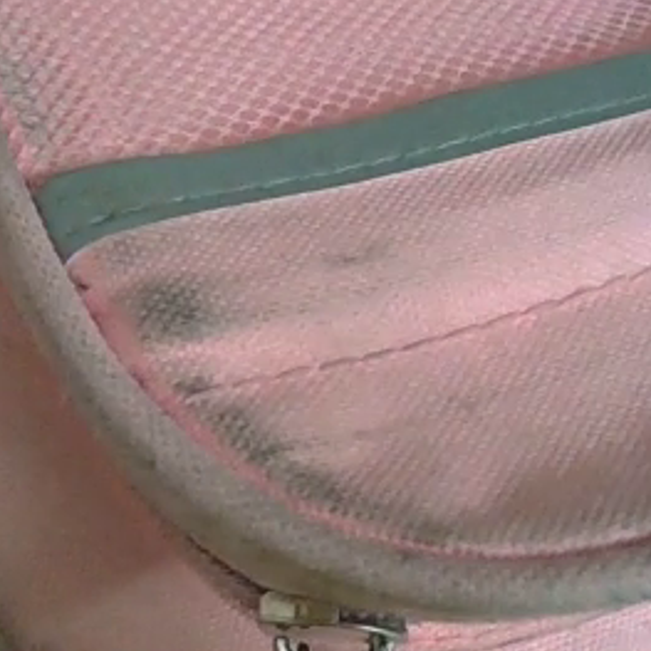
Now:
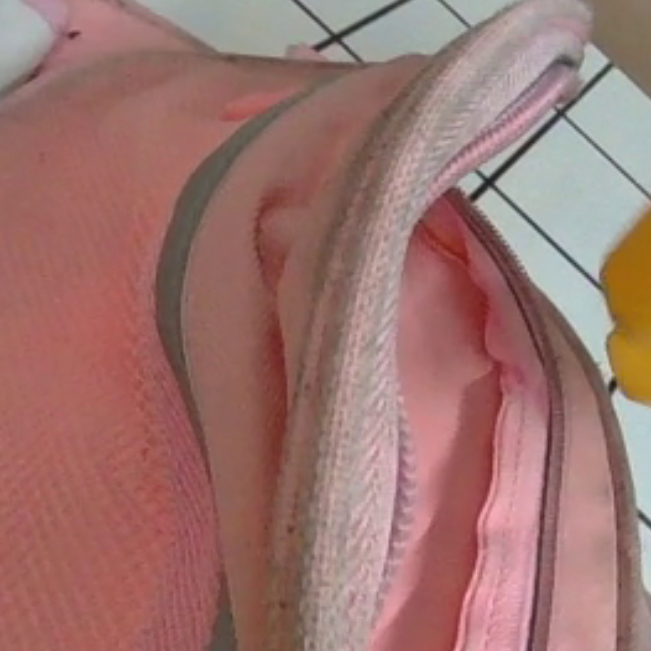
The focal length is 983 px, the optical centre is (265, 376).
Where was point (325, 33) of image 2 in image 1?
out of view
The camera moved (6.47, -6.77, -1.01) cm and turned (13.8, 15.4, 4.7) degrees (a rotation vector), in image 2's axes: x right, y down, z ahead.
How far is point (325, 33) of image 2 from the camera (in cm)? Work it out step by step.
Same point in image 1: out of view, so can't triangulate
Estimated depth ≈ 46.2 cm
